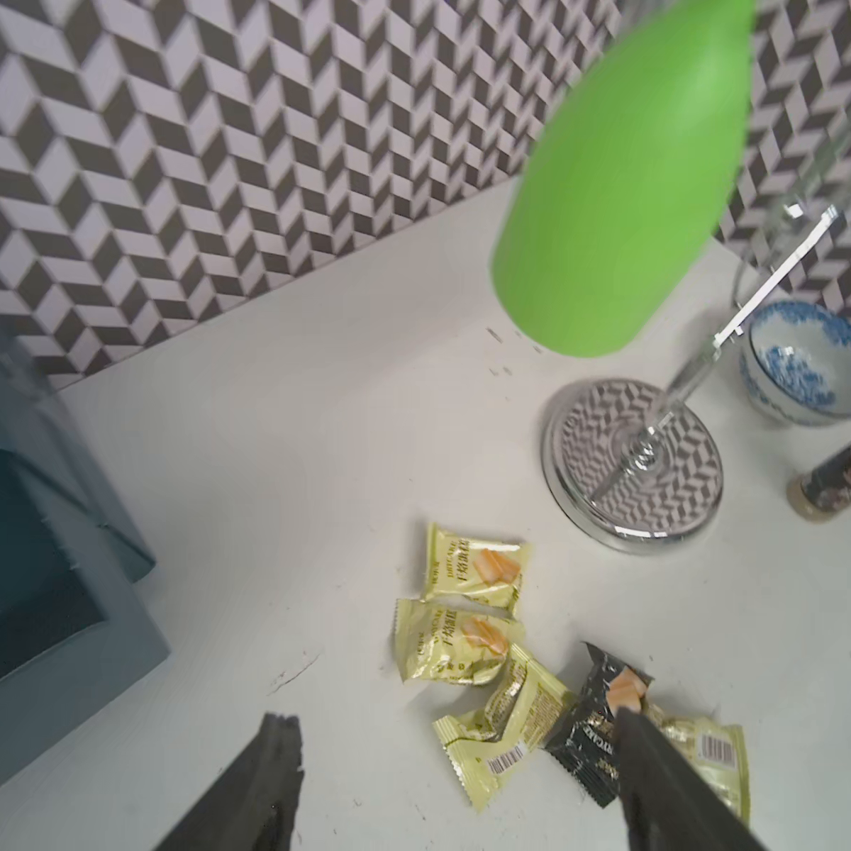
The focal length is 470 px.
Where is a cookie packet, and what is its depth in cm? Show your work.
Position in the image: (489, 737)
Opposite edges: (454, 770), (547, 671)
Size in the image = √((547 − 454)² + (770 − 671)²) = 136 px
Real size ≈ 8.0 cm
Distance from the camera = focal length × real size ÷ size in the image = 470 × 8.0 ÷ 136 = 27.6 cm
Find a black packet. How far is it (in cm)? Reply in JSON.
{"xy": [579, 746], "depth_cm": 28.9}
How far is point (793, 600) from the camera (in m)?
0.370
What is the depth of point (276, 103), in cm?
37.1
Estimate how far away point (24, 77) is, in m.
0.278
